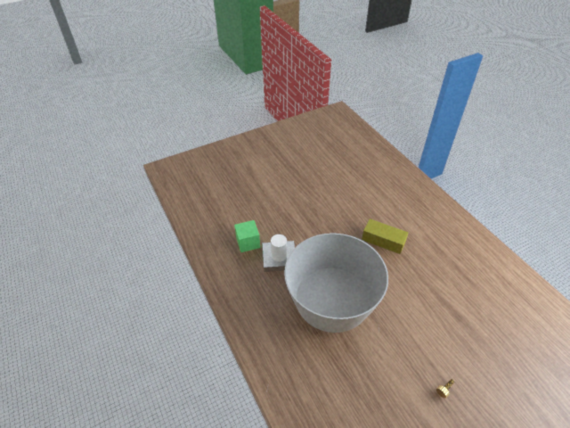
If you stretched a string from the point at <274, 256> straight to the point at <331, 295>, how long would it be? 13.5 cm.
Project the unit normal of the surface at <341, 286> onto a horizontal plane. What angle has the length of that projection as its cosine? 90 deg.
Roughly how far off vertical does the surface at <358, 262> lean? 14 deg.
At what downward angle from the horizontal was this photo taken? 47 deg.
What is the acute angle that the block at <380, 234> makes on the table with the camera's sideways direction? 27 deg.
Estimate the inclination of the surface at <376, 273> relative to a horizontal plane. 77 deg.
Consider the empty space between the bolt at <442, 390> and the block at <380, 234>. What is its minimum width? 26.6 cm.
